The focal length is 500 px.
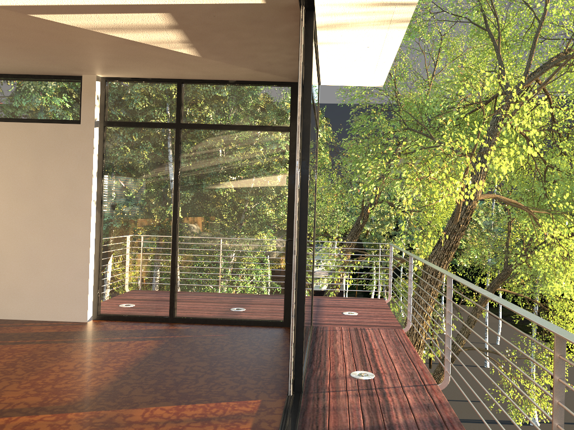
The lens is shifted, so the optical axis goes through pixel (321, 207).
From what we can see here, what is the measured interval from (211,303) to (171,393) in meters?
1.92

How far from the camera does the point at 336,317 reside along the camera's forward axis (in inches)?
217

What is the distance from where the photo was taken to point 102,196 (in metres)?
5.07

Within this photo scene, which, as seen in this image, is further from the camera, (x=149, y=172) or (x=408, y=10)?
(x=149, y=172)

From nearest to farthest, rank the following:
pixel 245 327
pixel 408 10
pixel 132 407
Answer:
pixel 132 407 < pixel 408 10 < pixel 245 327

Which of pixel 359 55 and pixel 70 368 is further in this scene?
pixel 359 55

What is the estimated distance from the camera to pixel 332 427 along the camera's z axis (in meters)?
2.68

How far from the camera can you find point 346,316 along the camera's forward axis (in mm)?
5567

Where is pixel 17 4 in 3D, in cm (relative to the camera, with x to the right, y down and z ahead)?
(-166, -111, 270)

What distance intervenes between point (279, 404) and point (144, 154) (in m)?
3.10

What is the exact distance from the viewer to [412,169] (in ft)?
21.2

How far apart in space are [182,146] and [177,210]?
2.16 ft

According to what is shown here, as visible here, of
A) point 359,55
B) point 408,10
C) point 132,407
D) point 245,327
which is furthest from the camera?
point 245,327

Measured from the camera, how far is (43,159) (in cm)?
497

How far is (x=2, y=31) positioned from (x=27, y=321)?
9.66 feet

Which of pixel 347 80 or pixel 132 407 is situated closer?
pixel 132 407

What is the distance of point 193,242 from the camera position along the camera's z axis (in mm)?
5037

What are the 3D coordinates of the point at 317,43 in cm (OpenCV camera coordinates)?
(-3, -127, 383)

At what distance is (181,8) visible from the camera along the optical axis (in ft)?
9.86

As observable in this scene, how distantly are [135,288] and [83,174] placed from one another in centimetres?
125

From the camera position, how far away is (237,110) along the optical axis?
16.5ft

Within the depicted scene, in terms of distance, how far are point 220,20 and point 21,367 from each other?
9.17 feet

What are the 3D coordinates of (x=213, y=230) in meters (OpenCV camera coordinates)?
(-1.10, 0.24, 5.03)
